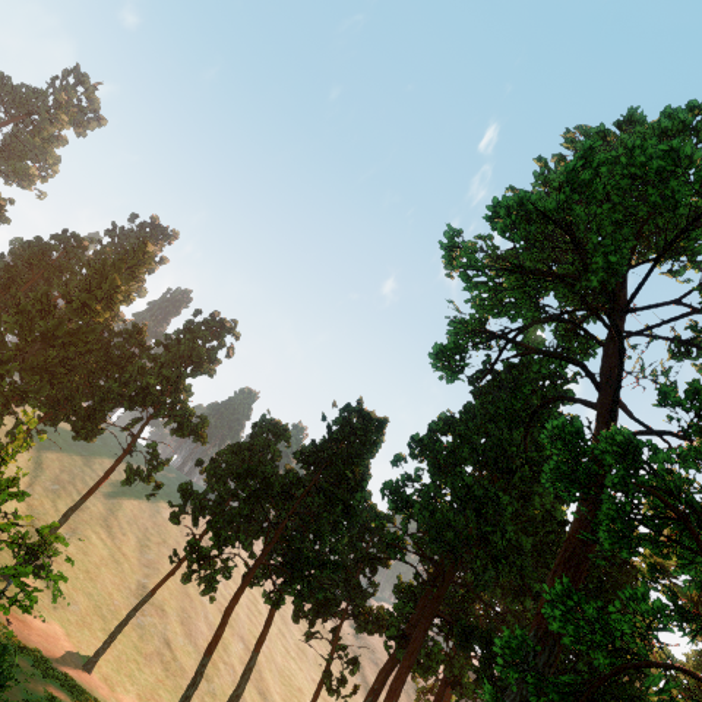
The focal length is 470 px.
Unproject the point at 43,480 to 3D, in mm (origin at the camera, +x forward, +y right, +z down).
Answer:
(63412, -43866, 18374)

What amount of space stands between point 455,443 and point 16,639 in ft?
104

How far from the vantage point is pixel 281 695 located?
57498 millimetres

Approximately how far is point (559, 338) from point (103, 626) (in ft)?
149

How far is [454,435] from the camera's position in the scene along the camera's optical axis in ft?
117

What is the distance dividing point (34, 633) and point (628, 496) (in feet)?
123

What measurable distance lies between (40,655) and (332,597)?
21555 millimetres

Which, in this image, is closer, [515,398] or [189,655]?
[515,398]

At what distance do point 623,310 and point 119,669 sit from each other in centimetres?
4551

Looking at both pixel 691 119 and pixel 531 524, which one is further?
pixel 531 524

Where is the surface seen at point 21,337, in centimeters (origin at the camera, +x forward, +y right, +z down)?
(4203, -3171, -133)

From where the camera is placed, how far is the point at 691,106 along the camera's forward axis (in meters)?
29.8

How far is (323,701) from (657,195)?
75.0 metres

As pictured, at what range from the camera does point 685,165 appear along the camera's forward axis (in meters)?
25.2

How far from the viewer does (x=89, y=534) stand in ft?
189

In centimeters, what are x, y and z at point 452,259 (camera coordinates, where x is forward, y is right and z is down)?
(2592, 540, -502)

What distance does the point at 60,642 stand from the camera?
111ft

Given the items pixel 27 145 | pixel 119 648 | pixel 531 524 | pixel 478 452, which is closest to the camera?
pixel 531 524

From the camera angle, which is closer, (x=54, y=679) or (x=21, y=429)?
(x=21, y=429)

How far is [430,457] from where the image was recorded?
33.2m

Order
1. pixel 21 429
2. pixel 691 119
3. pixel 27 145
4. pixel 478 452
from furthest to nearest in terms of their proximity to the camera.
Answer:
pixel 27 145, pixel 478 452, pixel 691 119, pixel 21 429

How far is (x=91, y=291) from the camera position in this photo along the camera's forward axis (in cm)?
4533

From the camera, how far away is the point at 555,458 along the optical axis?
16.9m
